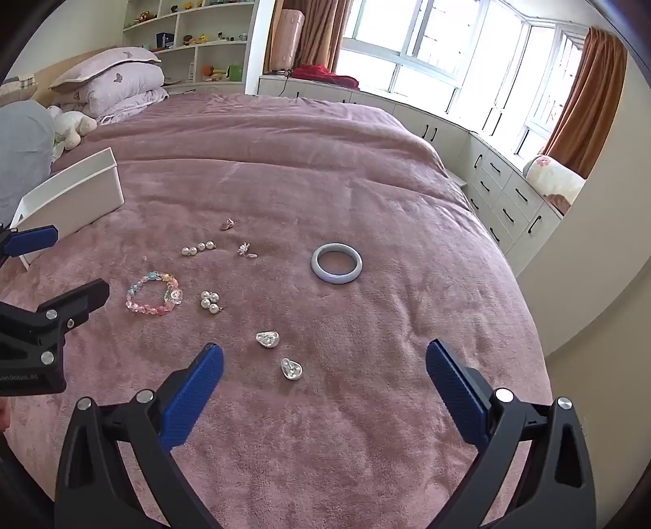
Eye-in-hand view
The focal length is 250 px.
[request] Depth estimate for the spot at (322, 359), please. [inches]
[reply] 10.2 inches
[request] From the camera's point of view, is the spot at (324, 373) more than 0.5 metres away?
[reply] no
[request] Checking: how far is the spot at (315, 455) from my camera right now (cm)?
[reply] 18.4 centimetres
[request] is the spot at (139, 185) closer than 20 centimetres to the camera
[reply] no
